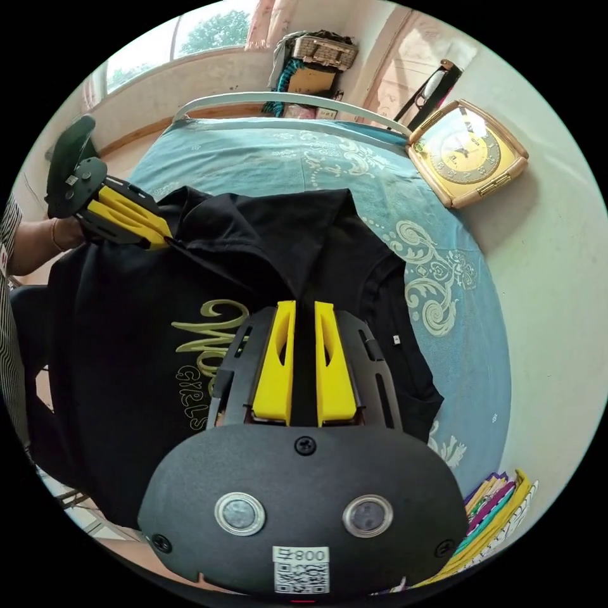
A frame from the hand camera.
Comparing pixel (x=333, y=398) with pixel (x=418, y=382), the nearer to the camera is pixel (x=333, y=398).
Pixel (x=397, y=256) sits 0.24 m from the camera.
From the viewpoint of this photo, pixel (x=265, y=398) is 0.06 m away.
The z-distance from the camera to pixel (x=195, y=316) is 0.18 m.
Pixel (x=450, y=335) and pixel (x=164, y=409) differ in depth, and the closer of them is pixel (x=164, y=409).
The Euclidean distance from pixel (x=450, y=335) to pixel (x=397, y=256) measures 0.16 m.
